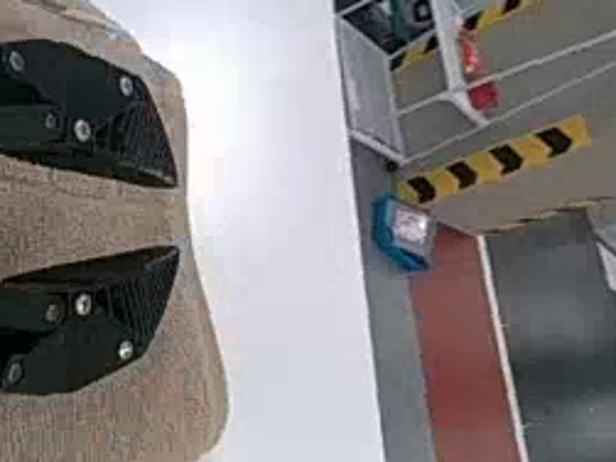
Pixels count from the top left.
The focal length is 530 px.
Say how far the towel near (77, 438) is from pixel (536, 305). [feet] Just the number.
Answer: 12.2
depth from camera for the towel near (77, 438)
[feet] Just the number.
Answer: 0.7
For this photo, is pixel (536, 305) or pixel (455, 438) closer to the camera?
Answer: pixel (455, 438)
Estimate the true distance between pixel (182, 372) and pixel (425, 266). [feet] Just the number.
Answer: 6.3
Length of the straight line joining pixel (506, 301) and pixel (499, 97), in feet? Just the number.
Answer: 5.0
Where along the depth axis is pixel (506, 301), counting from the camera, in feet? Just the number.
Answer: 10.3
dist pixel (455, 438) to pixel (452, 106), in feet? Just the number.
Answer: 4.6
